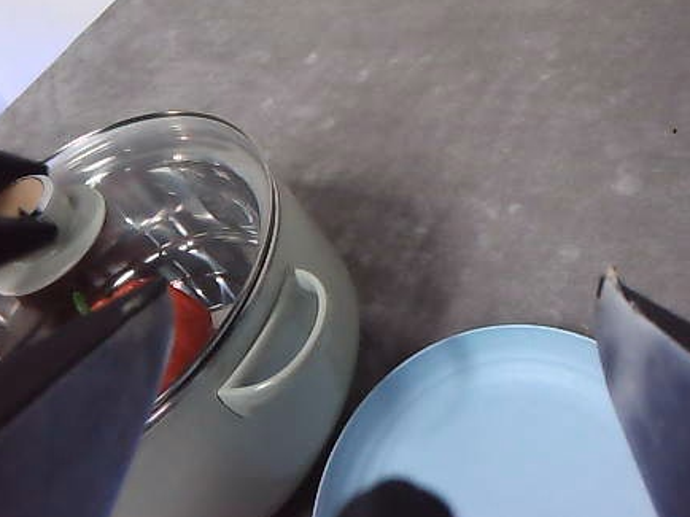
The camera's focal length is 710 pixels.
What lateral correction lines the TCP up with the pumpkin at [186, 334]? 112 mm left.
How far apart are the jaw tips and the plate at [500, 446]? 294 mm.
What's the vertical misalignment between the gripper heading and the pumpkin at [186, 334], seen in the wrist cam? 169 mm down.
would 370 mm of forward travel leave the gripper short of the pumpkin at [186, 334]
Reply YES or NO. NO.
